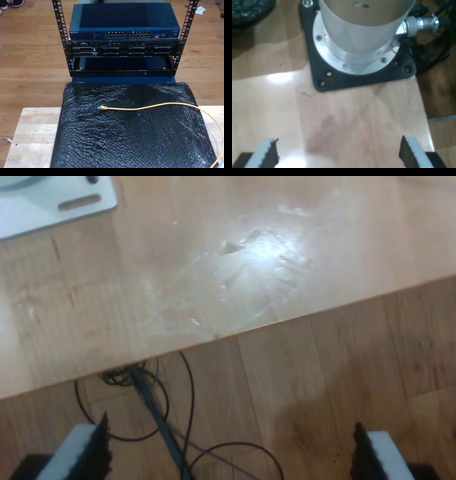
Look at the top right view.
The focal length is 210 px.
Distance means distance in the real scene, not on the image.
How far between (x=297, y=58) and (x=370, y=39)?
12.7cm

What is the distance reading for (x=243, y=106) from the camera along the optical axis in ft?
0.94

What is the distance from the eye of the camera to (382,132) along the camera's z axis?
0.941 ft

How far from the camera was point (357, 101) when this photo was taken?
0.964 feet

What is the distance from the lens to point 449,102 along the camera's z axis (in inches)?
43.07

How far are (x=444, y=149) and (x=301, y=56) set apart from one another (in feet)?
3.15

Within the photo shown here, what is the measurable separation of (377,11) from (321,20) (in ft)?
0.49

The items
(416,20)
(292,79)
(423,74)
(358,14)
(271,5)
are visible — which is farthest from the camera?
(423,74)

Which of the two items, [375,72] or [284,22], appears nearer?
[375,72]

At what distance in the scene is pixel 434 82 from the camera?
1.11m

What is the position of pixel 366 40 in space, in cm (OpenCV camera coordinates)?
(2.3, -4.6, 22.0)

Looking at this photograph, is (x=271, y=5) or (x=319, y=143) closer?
(x=271, y=5)

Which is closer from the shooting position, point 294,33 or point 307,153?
point 307,153

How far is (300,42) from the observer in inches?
12.16

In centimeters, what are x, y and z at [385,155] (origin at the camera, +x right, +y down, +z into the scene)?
(5.3, 9.2, 28.1)

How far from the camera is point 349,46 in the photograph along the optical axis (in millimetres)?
245

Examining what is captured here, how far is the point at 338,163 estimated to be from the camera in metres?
0.28

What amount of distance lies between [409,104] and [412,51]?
80 millimetres

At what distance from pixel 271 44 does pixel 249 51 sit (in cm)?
3.0

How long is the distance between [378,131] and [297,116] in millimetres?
110

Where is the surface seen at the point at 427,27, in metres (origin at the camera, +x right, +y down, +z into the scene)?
(0.106, -0.074, 0.277)

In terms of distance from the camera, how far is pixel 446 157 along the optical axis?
1.01 metres

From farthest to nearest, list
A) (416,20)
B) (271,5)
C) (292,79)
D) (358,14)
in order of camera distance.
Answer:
(292,79)
(416,20)
(271,5)
(358,14)
